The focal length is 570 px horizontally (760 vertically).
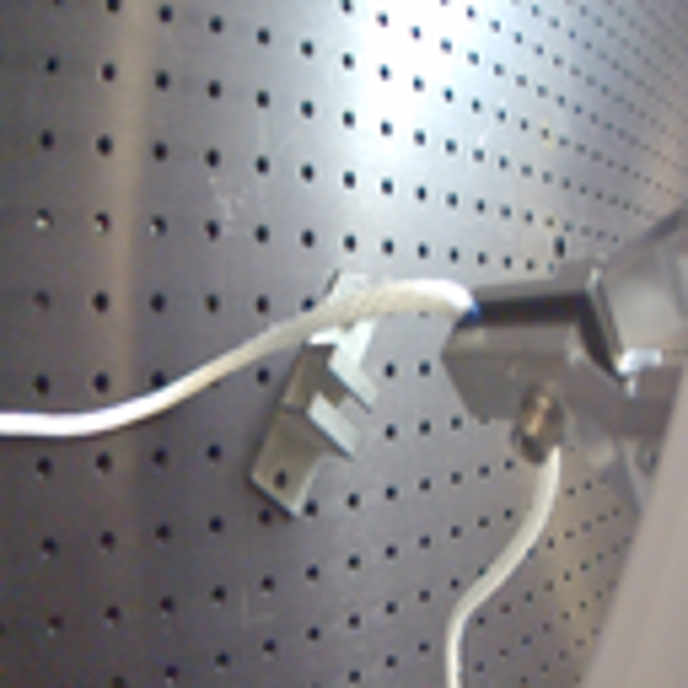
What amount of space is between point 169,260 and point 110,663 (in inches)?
5.19

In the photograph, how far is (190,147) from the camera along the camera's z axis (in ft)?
0.769

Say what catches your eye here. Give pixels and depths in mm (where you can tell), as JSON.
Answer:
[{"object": "fixture", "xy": [319, 432], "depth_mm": 245}, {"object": "cable", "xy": [201, 384]}]

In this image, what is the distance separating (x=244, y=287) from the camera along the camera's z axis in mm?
250

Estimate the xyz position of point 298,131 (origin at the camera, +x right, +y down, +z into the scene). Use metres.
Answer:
(-0.025, -0.079, 0.266)

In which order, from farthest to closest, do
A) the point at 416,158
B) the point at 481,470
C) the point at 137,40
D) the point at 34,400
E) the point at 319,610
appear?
the point at 481,470 > the point at 416,158 > the point at 319,610 > the point at 137,40 > the point at 34,400

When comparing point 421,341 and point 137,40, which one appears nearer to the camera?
point 137,40

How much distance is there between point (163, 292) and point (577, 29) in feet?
1.237

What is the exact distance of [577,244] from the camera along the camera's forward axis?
1.326 ft

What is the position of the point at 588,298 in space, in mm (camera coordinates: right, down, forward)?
(48, -8, 108)

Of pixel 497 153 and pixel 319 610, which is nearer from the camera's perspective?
pixel 319 610

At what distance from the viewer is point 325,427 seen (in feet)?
0.789

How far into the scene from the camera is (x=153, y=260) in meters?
0.225

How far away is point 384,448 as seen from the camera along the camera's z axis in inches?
11.59

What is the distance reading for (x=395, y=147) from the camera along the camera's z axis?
0.987 ft

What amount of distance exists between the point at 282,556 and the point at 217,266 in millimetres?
105

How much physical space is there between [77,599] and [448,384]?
0.214m

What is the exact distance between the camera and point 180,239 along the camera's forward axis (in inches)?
9.14
